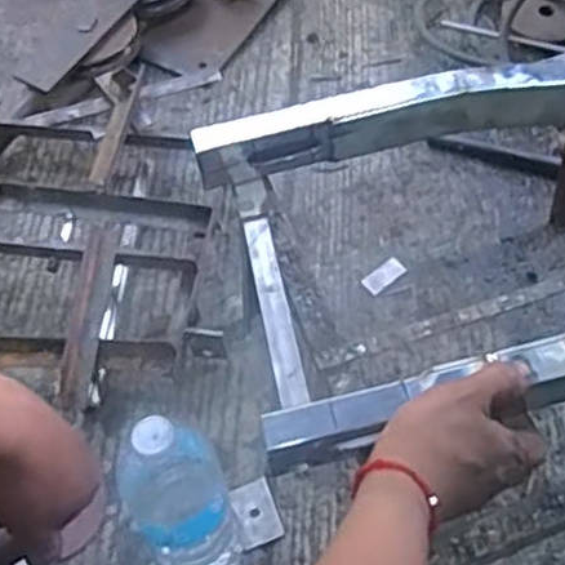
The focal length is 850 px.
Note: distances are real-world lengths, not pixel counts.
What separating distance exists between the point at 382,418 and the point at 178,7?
86.8cm

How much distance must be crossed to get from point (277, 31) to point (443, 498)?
891 millimetres

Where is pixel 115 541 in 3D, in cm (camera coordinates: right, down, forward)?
(-15.8, 24.4, 86.0)

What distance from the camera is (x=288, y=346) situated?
24.74 inches

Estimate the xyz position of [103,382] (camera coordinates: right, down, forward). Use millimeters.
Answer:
(-191, 104, 945)

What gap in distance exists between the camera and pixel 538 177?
3.436ft

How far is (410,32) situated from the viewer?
1203 mm

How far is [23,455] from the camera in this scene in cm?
50.2

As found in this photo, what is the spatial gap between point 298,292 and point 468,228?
428mm

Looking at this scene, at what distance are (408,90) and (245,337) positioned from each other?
1.286 ft

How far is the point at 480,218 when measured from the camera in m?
1.024

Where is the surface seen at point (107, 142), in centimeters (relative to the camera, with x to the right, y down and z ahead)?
(-21.0, -17.1, 102.6)

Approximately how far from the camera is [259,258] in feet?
2.188

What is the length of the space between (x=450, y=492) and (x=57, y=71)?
2.787ft

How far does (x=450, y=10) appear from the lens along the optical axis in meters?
1.230

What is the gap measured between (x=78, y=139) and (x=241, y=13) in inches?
13.15

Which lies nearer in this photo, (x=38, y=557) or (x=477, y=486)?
(x=477, y=486)

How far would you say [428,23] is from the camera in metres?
1.208

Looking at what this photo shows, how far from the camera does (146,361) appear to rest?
35.79 inches
